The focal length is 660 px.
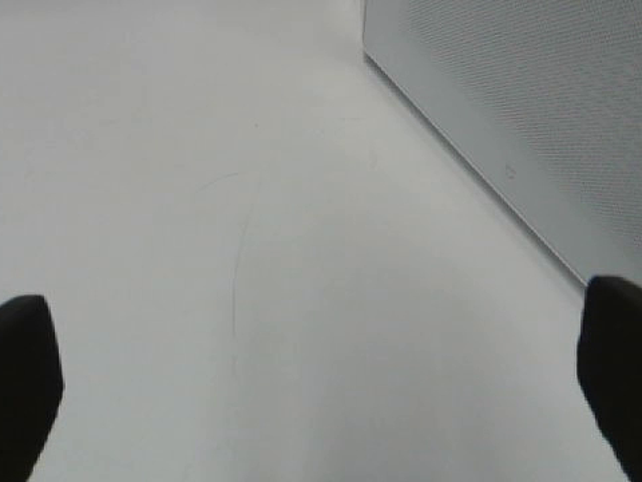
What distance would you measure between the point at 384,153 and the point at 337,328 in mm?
149

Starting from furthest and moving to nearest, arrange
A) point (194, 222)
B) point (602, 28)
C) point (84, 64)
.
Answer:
point (84, 64) → point (194, 222) → point (602, 28)

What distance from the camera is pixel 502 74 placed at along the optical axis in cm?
40.0

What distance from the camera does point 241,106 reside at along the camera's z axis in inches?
20.31

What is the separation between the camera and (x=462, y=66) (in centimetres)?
43.5

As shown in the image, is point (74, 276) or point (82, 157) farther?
point (82, 157)

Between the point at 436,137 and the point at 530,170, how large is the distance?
98mm

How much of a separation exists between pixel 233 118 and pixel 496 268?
228 mm

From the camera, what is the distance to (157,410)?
1.224 feet

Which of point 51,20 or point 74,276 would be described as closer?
point 74,276

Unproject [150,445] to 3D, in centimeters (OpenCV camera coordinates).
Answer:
(-9.0, 10.7, 36.2)

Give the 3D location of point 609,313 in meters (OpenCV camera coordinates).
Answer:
(0.048, 0.012, 0.112)

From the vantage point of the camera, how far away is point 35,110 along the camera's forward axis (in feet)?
1.69

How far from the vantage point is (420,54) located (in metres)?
0.47

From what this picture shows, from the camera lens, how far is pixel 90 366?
1.274 feet

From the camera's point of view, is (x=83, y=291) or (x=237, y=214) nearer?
(x=83, y=291)

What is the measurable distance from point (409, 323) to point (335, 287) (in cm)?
5.1

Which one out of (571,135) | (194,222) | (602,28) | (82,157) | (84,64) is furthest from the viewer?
(84,64)

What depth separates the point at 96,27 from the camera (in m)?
0.58

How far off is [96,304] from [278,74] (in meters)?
0.24

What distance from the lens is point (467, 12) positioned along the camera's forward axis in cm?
40.8

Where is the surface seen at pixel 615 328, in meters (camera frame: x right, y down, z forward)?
(0.048, 0.014, 0.110)

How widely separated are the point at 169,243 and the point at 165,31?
23.3cm
